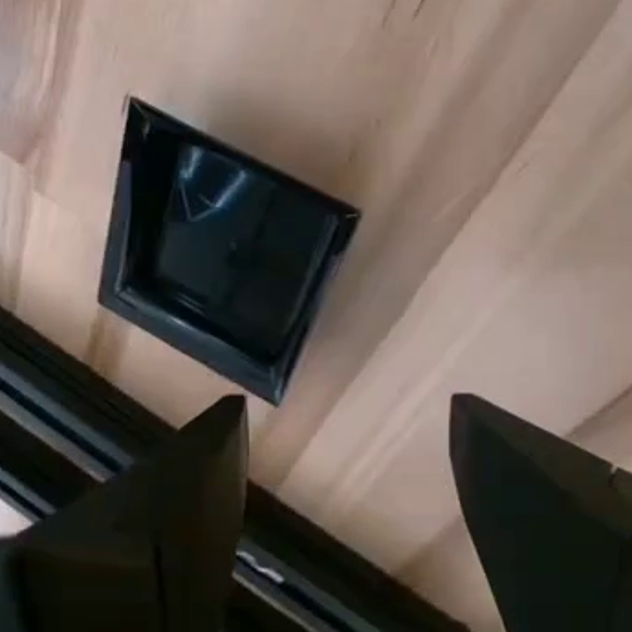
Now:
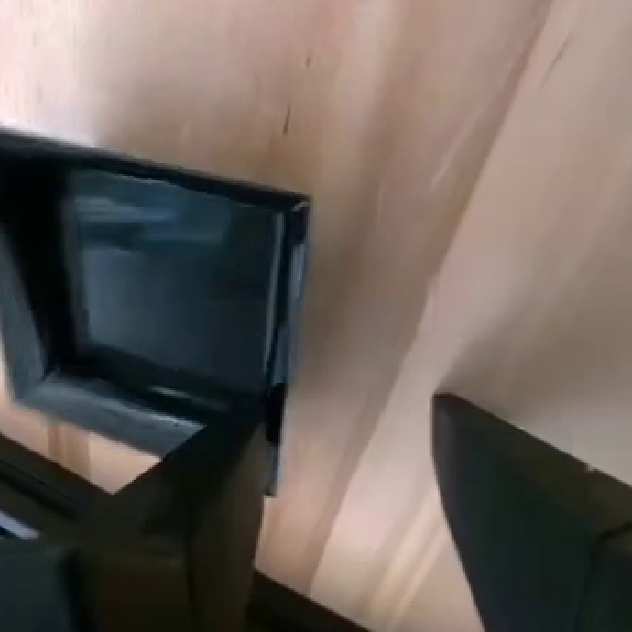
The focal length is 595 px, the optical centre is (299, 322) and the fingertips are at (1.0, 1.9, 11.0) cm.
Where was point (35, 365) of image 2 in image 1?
[117, 281]
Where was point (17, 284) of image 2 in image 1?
[121, 223]
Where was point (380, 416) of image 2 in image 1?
[368, 360]
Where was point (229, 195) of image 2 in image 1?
[300, 193]
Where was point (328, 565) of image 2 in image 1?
[303, 465]
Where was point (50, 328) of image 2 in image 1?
[137, 257]
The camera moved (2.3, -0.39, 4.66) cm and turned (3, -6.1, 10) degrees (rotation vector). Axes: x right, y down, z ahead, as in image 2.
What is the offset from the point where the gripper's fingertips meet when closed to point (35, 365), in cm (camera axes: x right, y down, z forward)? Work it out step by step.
Same point in image 1: (117, 281)
Lens distortion: small
With the camera's turn undone = (117, 281) rotated by (-3, 6.1, -10) degrees = (183, 339)
Shift in x = 183 − 35 = 148 px
Pixels from centre = 183 − 299 = -116 px
Depth = (focal length × move right − pixels from centre × move ahead) ÷ shift = (595 × 2.3 − (-116) × 4.66) ÷ 148 = (1368.5 − (-540.56)) ÷ 148 = 1909.06 ÷ 148 = 12.9 cm
Right of the camera = (x − centre x) × depth ÷ focal length = (35 − 299) × 12.9 ÷ 595 = -5.7 cm
Down from the camera = (y − centre y) × depth ÷ focal length = (365 − 322) × 12.9 ÷ 595 = 0.9 cm
Offset = (right, down, depth) − fingertips = (-5.7, 0.9, 12.9) − (1.0, 1.9, 11.0) = (-6.7, -1.0, 1.9) cm
Is that point where the fingertips would close? no
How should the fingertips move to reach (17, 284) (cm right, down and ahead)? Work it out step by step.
Same point in image 1: (121, 223)
Lens distortion: small
With the camera's turn undone = (121, 223) rotated by (-3, 6.1, -10) degrees = (177, 283)
Shift in x = 177 − 17 = 160 px
Pixels from centre = 177 − 299 = -122 px
Depth = (focal length × move right − pixels from centre × move ahead) ÷ shift = (595 × 2.3 − (-122) × 4.66) ÷ 160 = (1368.5 − (-568.52)) ÷ 160 = 1937.02 ÷ 160 = 12.1 cm
Right of the camera = (x − centre x) × depth ÷ focal length = (17 − 299) × 12.1 ÷ 595 = -5.7 cm
Down from the camera = (y − centre y) × depth ÷ focal length = (284 − 322) × 12.1 ÷ 595 = -0.8 cm
Offset = (right, down, depth) − fingertips = (-5.7, -0.8, 12.1) − (1.0, 1.9, 11.0) = (-6.7, -2.7, 1.1) cm
Is that point where the fingertips would close? no
